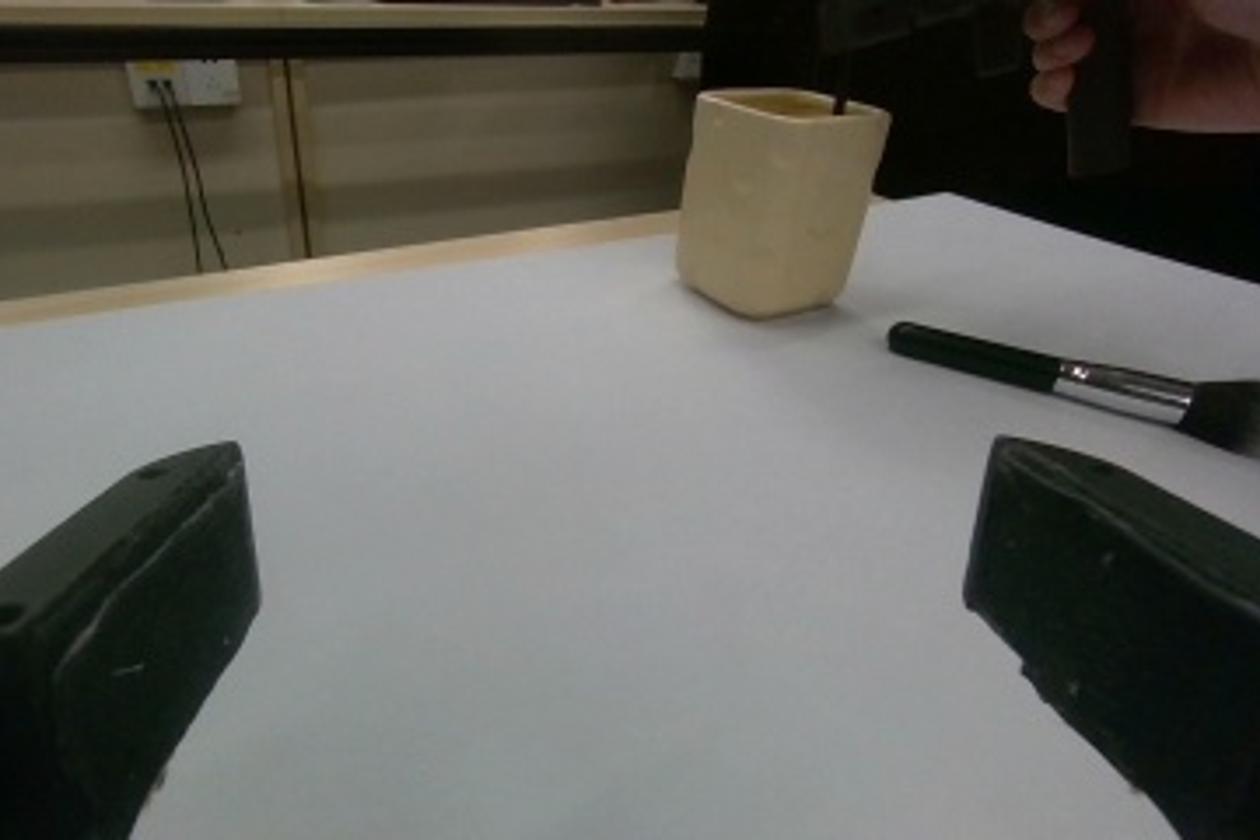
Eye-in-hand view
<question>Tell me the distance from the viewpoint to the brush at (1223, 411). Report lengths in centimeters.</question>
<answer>32.6 cm</answer>
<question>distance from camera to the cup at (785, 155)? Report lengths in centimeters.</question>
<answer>37.2 cm</answer>
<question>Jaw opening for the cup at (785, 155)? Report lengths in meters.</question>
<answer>0.098 m</answer>
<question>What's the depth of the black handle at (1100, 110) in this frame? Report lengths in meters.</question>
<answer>0.342 m</answer>
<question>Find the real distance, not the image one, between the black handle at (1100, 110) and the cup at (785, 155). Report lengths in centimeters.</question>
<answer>13.8 cm</answer>
